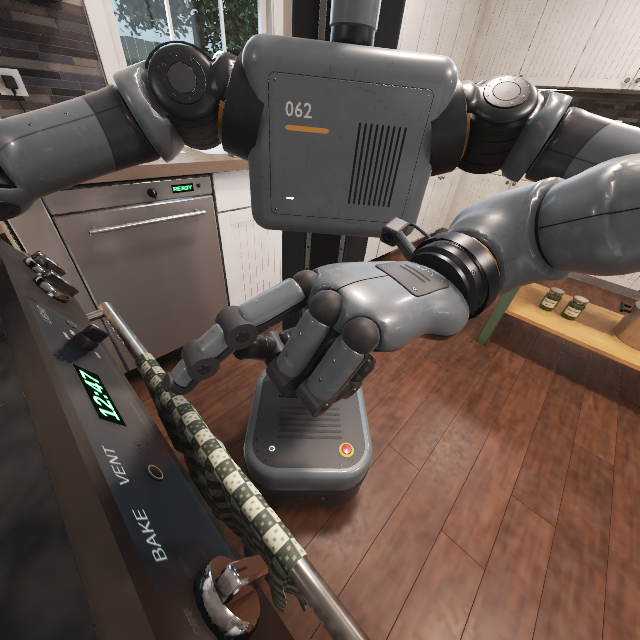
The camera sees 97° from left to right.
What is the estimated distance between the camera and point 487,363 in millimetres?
1638

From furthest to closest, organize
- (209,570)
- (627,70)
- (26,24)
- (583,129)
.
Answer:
(627,70) > (26,24) > (583,129) > (209,570)

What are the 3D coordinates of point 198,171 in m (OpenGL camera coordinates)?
(-0.441, 0.540, -1.017)

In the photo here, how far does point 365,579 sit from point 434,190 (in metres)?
2.815

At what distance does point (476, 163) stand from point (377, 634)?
3.752 ft

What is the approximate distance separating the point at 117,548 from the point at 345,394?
14.9cm

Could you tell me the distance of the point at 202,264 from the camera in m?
1.231

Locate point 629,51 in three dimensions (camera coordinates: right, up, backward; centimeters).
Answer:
(228.8, 198.5, -207.0)

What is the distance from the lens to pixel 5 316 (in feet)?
0.939

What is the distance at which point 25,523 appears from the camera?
6.14 inches

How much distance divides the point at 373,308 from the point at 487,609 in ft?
3.872

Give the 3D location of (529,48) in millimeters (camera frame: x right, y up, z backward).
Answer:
(1794, 2324, -2397)

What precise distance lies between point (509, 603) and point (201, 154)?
184.8 centimetres

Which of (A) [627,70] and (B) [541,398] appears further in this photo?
(A) [627,70]

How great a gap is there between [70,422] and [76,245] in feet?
3.103

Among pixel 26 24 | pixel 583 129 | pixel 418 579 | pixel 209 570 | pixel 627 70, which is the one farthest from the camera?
pixel 627 70

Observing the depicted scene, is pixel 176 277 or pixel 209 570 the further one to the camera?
pixel 176 277

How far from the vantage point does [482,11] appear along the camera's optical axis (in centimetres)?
248.7

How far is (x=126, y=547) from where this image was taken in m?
0.156

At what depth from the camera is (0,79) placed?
1057mm

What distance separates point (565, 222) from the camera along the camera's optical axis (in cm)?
16.7

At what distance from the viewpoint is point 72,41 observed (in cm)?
113.7

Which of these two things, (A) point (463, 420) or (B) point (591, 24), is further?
(B) point (591, 24)
